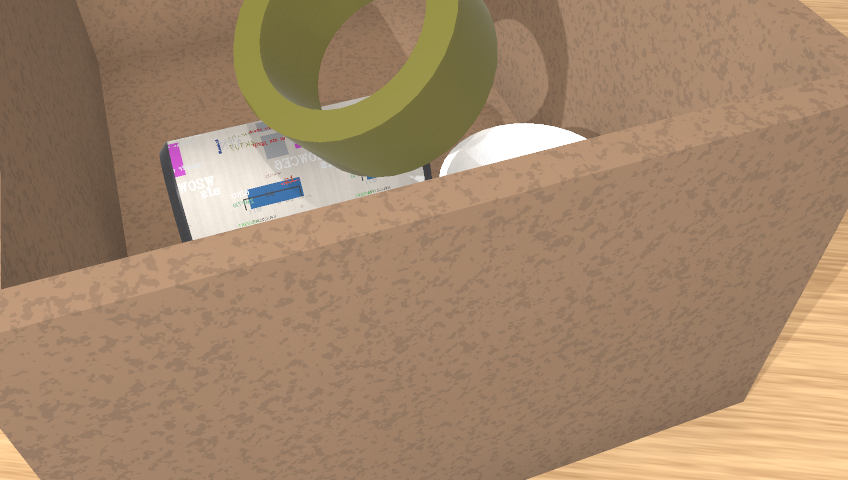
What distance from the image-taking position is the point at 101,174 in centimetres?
39.7

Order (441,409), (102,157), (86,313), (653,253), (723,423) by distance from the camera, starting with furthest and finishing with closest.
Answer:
1. (102,157)
2. (723,423)
3. (441,409)
4. (653,253)
5. (86,313)

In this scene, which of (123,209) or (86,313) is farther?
(123,209)

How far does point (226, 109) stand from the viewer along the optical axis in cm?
49.4

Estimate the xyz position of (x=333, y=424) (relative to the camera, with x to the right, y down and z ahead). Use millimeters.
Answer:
(-28, 57, 247)

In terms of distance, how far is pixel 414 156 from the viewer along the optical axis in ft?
1.10

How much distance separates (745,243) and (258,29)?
0.21m

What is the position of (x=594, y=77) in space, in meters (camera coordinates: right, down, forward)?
(0.081, -0.077, 0.379)

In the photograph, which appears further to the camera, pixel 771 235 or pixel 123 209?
pixel 123 209

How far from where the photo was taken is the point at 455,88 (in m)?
0.32

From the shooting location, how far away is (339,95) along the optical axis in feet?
1.65

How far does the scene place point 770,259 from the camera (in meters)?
0.27

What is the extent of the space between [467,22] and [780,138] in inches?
5.18

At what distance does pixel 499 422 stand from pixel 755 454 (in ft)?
0.42

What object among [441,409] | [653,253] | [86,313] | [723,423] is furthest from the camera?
[723,423]

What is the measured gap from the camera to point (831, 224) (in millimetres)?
269

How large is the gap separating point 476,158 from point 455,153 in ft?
0.06

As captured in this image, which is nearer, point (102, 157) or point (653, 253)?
point (653, 253)

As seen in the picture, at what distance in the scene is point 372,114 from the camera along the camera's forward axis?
0.999 feet

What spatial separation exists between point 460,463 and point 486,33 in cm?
17.3

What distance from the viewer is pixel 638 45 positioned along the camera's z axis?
0.34 metres

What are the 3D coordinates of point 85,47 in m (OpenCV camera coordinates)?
(-0.204, -0.116, 0.480)
